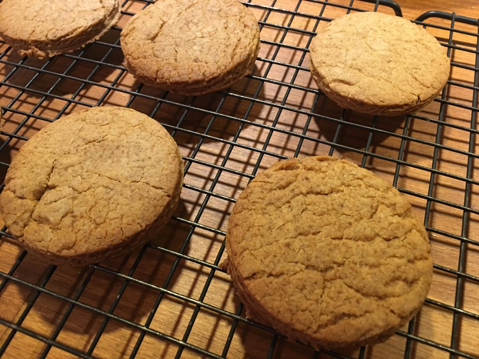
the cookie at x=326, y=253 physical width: 7.2 centimeters
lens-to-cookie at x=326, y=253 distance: 17.6 centimeters
